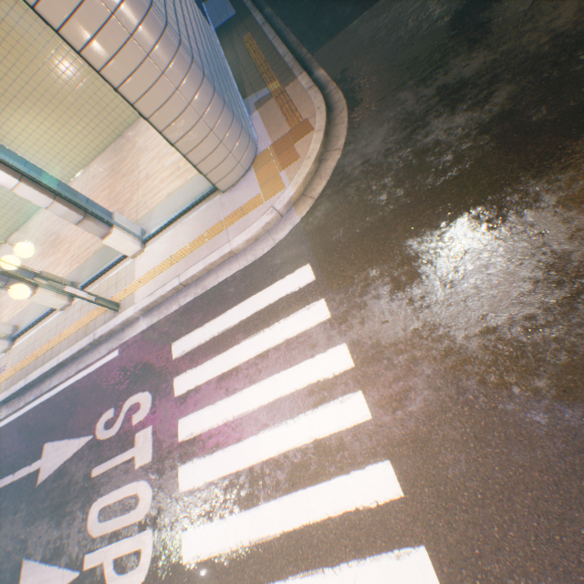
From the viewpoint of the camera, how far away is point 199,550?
3.91m

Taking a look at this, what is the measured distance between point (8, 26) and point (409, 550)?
50.3ft

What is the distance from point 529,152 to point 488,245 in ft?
4.72

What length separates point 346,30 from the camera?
7.14 meters

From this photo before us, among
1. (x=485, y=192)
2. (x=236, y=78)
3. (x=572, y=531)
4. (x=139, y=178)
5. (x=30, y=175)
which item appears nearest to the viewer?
(x=572, y=531)

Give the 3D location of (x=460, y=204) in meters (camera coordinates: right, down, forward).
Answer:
(2.32, -1.20, 4.02)

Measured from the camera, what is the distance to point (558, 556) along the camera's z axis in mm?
2430

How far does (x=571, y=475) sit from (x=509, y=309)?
1.58m

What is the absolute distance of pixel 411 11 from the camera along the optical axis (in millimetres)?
6191

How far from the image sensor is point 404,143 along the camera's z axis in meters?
4.91

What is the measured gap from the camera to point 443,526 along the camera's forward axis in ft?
9.32

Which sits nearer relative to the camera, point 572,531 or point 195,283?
point 572,531

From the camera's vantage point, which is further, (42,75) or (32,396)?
(42,75)

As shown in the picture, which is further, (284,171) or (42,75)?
(42,75)

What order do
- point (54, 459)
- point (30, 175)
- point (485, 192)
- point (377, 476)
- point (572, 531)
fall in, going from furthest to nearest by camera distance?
point (54, 459) → point (30, 175) → point (485, 192) → point (377, 476) → point (572, 531)

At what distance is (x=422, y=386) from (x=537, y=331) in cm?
130

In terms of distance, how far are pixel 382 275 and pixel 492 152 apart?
2.28 m

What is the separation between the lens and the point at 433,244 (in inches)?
157

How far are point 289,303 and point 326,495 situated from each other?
2614 millimetres

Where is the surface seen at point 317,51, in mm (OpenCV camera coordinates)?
(638, -6115, 7426)

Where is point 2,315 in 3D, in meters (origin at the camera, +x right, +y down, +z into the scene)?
(-10.40, 0.84, 10.48)

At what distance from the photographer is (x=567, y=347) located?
2912 mm

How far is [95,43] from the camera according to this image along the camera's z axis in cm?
409
